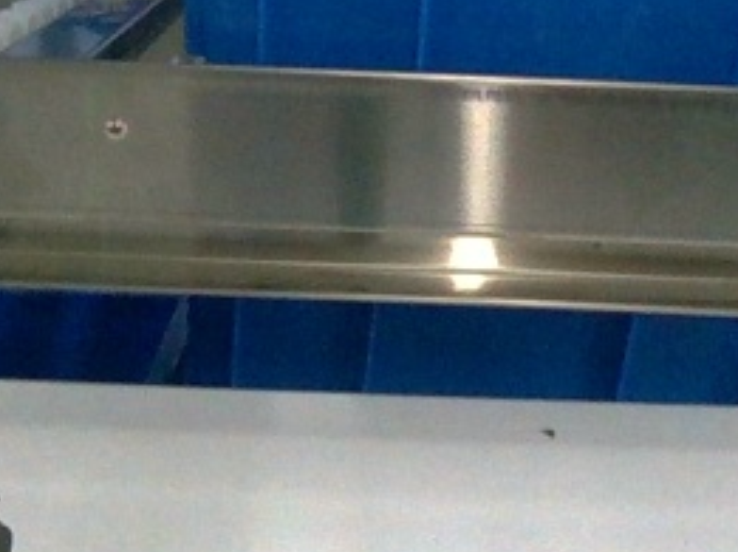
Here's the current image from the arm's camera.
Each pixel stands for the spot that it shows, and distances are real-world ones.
> Distance, the spot at pixel (x=711, y=162) to the spot at pixel (x=510, y=21)?
About 10.0 cm.
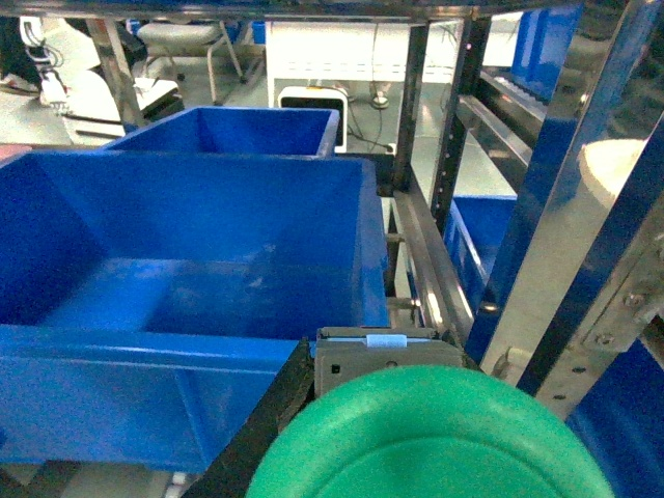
> Distance, the green button seen at (x=432, y=441) to the spot at pixel (x=595, y=230)?
About 22.5 cm.
